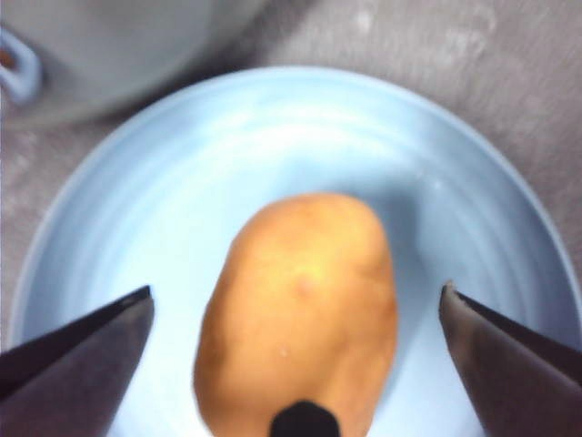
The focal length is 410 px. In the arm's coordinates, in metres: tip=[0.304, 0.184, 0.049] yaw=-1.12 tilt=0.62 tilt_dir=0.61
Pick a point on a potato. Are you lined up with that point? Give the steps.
Potato: pixel (305, 301)
Going straight down, the gripper lands at: (298, 296)
Offset right in the image: about 0.005 m
Offset up in the image: about -0.002 m
Image right, in the arm's axes = (cos(yaw), sin(yaw)) = (cos(-1.12), sin(-1.12)) = (0.436, -0.900)
Image up, in the arm's axes = (-sin(yaw), cos(yaw)) = (0.900, 0.436)
Move = offset right * image right + offset up * image up = 0.005 * (0.436, -0.900) + (-0.002) * (0.900, 0.436) = (0.000, -0.005) m
Goal = tip + move = (0.304, 0.184) + (0.000, -0.005) = (0.304, 0.179) m
Length of the move = sqrt(0.000^2 + (-0.005)^2) = 0.005 m
Lined up (within 0.02 m)? 0.005 < 0.02, so yes
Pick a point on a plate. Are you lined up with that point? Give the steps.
Plate: pixel (274, 137)
Going straight down, the gripper lands at: (298, 296)
Offset right in the image: about -0.012 m
Offset up in the image: about 0.066 m
Image right, in the arm's axes = (cos(yaw), sin(yaw)) = (cos(-1.12), sin(-1.12)) = (0.436, -0.900)
Image up, in the arm's axes = (-sin(yaw), cos(yaw)) = (0.900, 0.436)
Move = offset right * image right + offset up * image up = -0.012 * (0.436, -0.900) + 0.066 * (0.900, 0.436) = (0.054, 0.040) m
Goal = tip + move = (0.304, 0.184) + (0.054, 0.040) = (0.358, 0.224) m
Length of the move = sqrt(0.054^2 + 0.040^2) = 0.067 m
Lined up (within 0.02 m)? 0.067 >= 0.02, so no
